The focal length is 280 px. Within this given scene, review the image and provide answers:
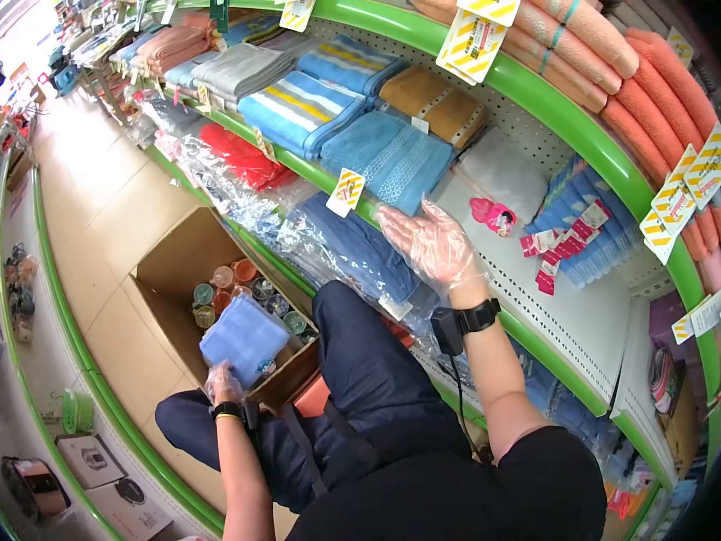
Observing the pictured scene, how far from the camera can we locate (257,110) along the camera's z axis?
41.5cm

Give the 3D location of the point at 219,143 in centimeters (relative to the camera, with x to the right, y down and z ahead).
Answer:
(-43.8, -40.2, 73.0)

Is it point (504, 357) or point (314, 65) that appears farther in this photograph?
point (314, 65)

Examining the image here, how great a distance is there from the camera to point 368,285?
2.156 ft

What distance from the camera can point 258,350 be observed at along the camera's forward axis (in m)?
0.610

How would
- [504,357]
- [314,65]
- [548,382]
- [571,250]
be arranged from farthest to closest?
[548,382] > [314,65] > [571,250] > [504,357]

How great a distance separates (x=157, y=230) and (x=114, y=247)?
28.0 centimetres

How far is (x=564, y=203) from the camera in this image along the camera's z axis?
38.1 cm

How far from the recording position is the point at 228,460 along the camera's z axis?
1.191 feet

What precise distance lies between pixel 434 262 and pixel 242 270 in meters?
0.842

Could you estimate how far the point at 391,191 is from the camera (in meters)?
0.400

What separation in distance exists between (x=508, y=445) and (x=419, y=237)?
29.9 centimetres

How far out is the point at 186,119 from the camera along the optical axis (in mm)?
784

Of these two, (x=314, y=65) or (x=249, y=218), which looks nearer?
(x=314, y=65)

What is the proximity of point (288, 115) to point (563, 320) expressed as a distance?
2.077ft

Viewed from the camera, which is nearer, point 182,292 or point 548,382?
point 548,382

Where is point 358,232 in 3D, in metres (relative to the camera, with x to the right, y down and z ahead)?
(-0.005, -0.094, 0.681)

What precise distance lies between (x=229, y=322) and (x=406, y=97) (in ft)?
2.083

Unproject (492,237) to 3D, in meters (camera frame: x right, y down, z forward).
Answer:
(0.247, -0.060, 0.477)

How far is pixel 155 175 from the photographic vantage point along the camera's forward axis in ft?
3.998

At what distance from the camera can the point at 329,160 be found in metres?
0.409

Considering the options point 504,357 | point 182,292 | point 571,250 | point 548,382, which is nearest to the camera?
point 504,357

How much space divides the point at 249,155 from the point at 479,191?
0.629 m
